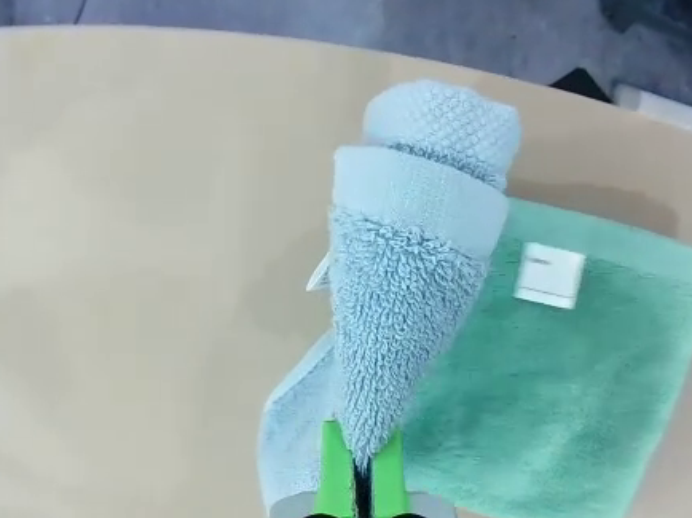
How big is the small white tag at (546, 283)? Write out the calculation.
Physical size ≈ 3.0 cm
Edges: (542, 304), (555, 249)
Size in pixels = √((555 − 542)² + (304 − 249)²) = 57 px
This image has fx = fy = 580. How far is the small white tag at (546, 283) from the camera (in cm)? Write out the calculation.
Distance = focal length × physical size / size in pixels = 580 × 3.0 / 57 = 30.5 cm
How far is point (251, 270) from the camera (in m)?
0.376
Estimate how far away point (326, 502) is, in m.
0.115
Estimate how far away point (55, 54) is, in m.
0.398
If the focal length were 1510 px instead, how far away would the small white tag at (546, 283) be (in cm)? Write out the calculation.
Distance = focal length × physical size / size in pixels = 1510 × 3.0 / 57 = 79.5 cm
